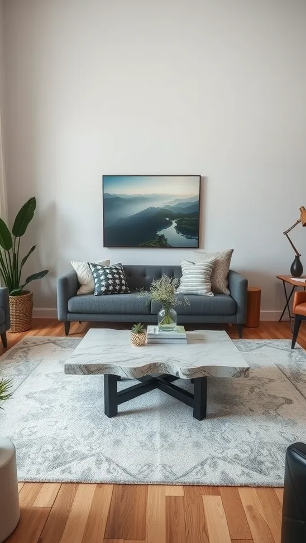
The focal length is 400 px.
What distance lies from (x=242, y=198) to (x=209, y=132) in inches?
36.7

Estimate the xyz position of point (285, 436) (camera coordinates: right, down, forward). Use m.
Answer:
(0.81, 1.02, 2.44)

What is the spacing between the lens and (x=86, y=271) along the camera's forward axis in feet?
15.4

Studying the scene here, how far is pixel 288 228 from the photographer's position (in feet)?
16.8

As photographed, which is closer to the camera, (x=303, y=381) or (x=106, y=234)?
(x=303, y=381)

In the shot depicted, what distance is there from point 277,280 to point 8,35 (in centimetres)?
465

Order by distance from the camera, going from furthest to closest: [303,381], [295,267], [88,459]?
[295,267] > [303,381] > [88,459]

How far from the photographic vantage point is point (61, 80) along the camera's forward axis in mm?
4998

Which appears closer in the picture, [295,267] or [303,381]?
[303,381]

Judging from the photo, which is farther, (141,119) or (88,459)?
(141,119)

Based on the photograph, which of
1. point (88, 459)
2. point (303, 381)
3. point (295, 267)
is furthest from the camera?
point (295, 267)

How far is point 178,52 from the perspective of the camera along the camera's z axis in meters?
4.89

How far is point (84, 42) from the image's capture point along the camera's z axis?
4.92 meters

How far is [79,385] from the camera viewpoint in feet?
10.4

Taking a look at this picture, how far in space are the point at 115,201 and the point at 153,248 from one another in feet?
2.57

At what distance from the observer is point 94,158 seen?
5.10 m

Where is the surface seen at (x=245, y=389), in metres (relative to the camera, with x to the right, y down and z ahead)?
(0.72, 0.92, 3.09)

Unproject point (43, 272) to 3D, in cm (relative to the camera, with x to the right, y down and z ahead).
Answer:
(-135, 1, 487)

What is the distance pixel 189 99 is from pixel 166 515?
14.9ft

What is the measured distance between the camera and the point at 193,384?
321 cm

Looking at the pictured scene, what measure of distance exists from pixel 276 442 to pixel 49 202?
13.1ft

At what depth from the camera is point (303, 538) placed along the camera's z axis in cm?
129

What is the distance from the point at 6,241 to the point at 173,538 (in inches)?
140
